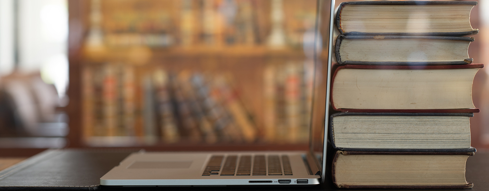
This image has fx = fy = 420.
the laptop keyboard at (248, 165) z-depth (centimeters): 46.2
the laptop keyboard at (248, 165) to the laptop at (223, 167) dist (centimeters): 2.8
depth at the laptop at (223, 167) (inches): 17.8
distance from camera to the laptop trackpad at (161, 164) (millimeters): 480
